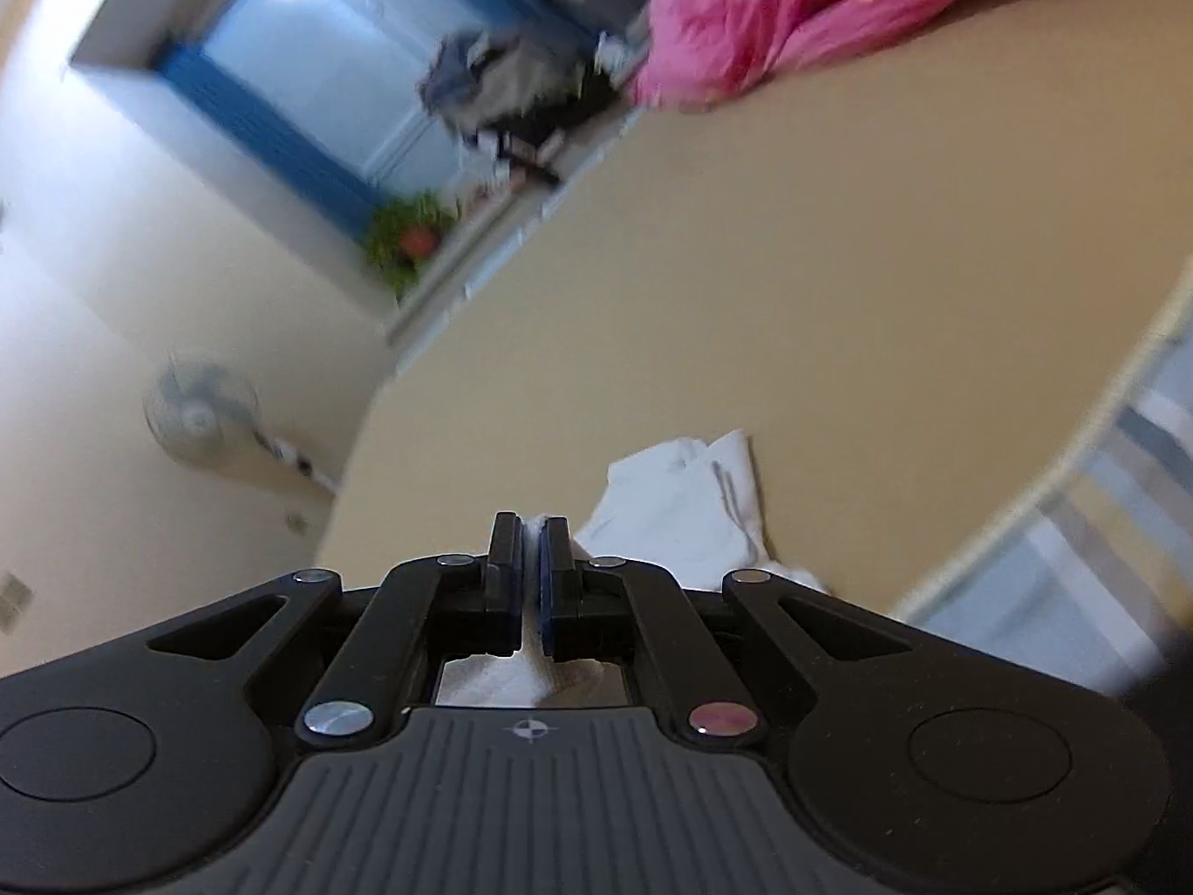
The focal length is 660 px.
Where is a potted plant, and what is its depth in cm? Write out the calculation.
Position in the image: (405, 233)
Opposite edges: (378, 273), (432, 192)
Size in pixels = √((432 - 378)² + (273 - 192)²) = 97 px
Real size ≈ 41.6 cm
Depth = focal length × real size / size in pixels = 660 × 41.6 / 97 = 283.1 cm
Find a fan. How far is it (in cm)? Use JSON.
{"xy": [201, 406], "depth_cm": 221.5}
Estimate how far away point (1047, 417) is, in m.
0.293
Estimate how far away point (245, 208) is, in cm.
233.8
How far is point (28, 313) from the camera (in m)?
2.106
